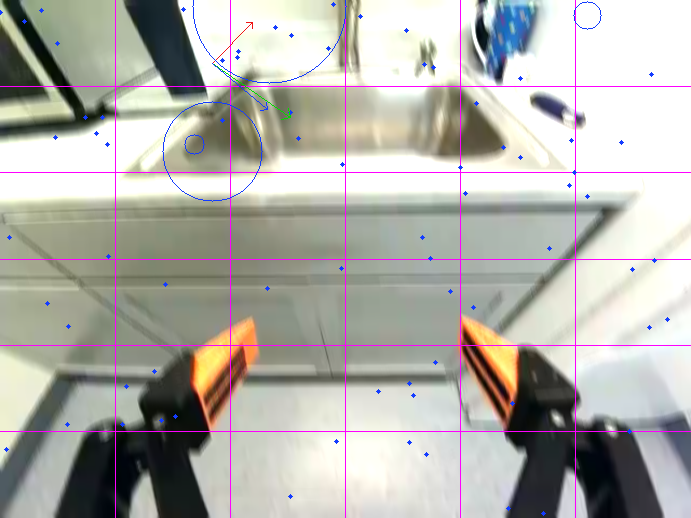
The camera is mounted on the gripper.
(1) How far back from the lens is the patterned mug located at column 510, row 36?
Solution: 51.7 cm
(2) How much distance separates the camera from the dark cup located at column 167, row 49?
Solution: 41.3 cm
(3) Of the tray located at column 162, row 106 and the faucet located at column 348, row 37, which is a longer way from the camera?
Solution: the faucet
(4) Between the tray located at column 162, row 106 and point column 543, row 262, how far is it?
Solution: 70.7 cm
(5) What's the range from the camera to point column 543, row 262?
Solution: 41.4 cm
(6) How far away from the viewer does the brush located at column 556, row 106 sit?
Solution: 42.6 cm
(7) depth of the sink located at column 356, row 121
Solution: 64.1 cm
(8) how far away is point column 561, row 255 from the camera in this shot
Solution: 40.2 cm
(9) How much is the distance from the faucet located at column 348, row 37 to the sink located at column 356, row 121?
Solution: 16.2 cm
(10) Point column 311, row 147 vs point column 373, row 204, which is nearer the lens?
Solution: point column 373, row 204
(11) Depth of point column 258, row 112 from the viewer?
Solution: 60.5 cm
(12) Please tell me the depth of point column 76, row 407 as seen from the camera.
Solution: 81.0 cm
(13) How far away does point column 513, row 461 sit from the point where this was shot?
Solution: 73.2 cm
